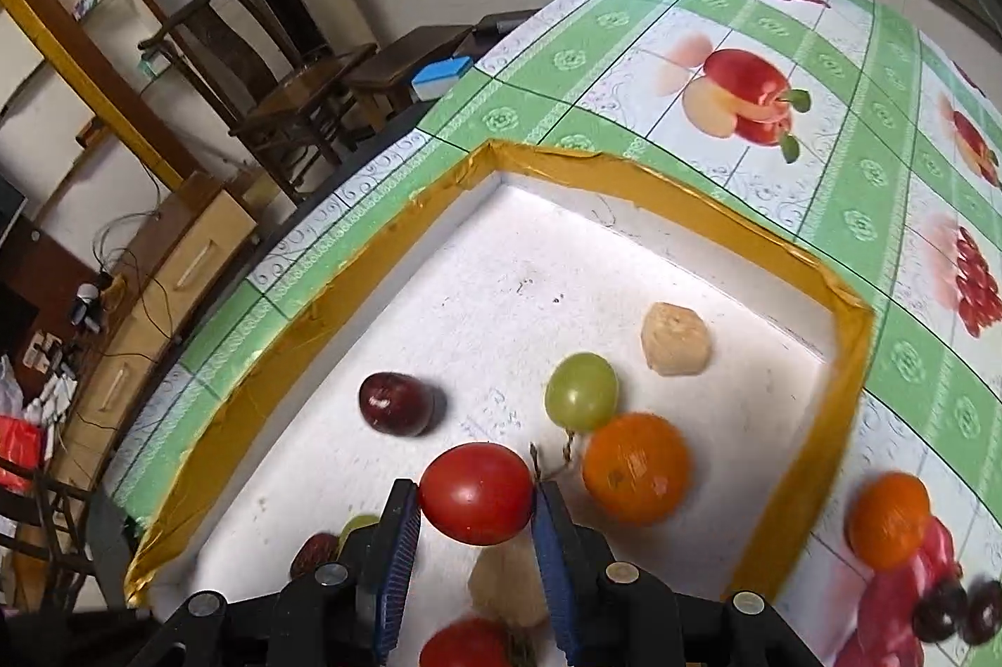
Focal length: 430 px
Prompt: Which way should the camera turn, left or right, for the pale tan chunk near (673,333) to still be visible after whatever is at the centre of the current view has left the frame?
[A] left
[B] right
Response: B

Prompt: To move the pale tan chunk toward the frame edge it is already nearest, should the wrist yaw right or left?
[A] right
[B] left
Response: B

